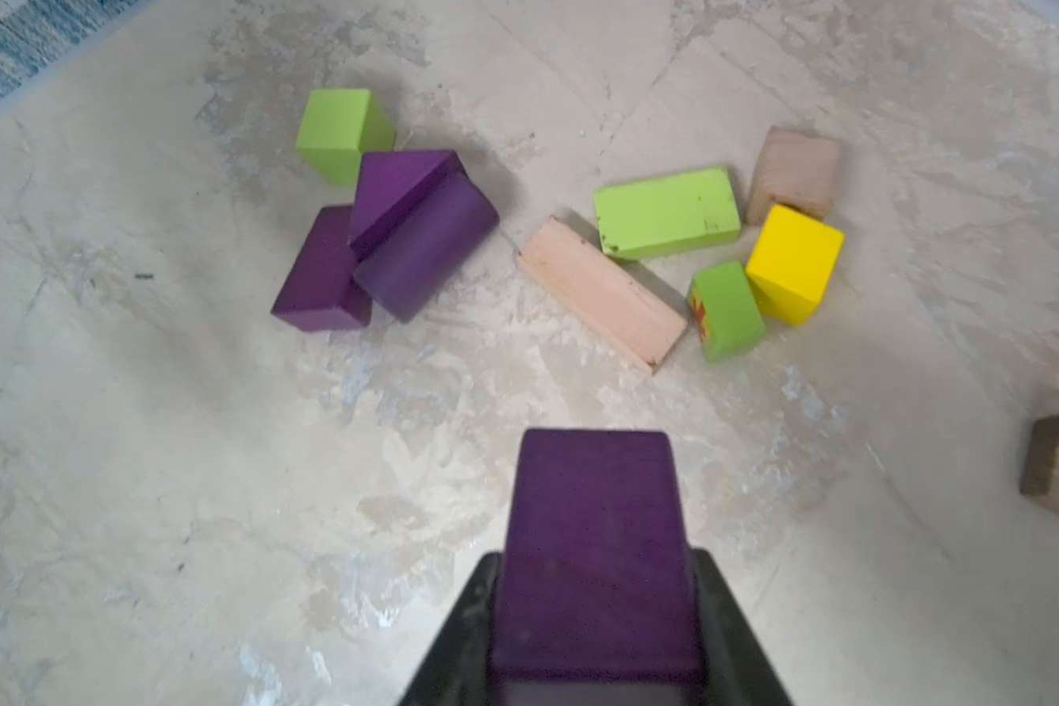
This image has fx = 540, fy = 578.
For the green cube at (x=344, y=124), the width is 4.0 cm.
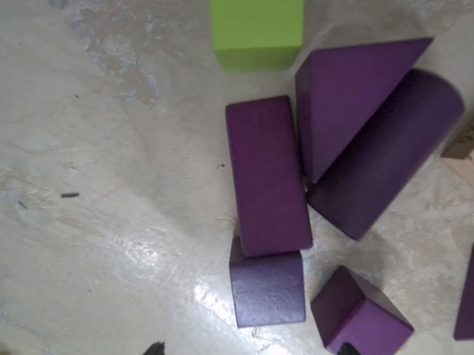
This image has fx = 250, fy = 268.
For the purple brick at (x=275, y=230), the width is 2.8 cm.
